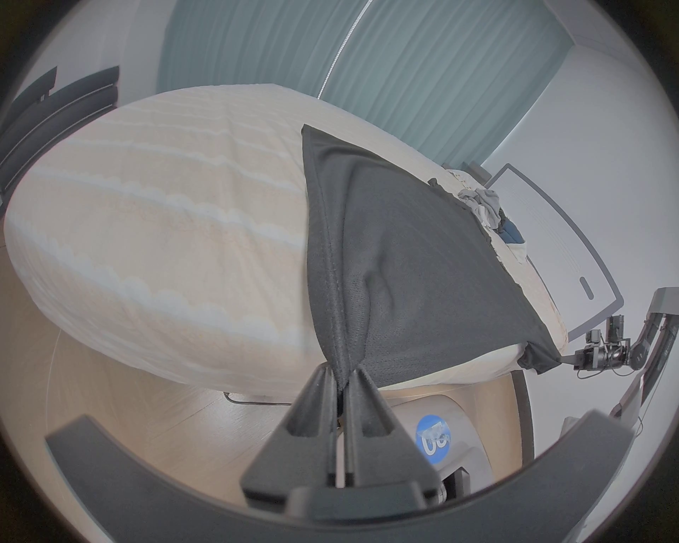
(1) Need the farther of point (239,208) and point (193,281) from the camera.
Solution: Point (239,208)
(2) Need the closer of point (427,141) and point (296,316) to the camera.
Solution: Point (296,316)
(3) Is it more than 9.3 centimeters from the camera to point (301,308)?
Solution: Yes
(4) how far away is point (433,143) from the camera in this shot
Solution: 139 centimeters
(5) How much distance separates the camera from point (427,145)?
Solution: 141 centimeters
